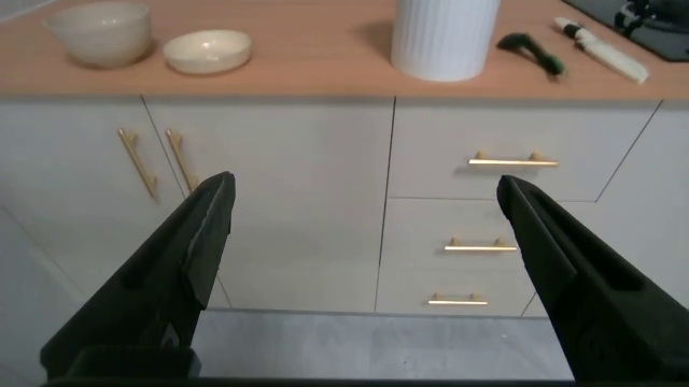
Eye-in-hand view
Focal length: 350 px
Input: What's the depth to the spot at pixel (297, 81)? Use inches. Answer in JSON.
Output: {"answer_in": 19.0}
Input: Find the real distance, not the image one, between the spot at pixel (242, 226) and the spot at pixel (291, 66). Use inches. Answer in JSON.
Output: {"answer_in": 13.6}
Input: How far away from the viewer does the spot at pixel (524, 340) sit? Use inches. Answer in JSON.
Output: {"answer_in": 37.7}
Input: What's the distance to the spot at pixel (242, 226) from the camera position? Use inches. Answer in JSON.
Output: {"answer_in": 28.2}
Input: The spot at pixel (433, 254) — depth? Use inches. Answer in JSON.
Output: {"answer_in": 29.8}
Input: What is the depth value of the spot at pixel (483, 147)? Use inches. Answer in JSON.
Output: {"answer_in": 22.2}
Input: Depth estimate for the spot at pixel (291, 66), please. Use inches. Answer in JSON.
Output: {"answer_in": 20.5}
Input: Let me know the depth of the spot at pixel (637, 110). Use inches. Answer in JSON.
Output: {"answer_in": 20.2}
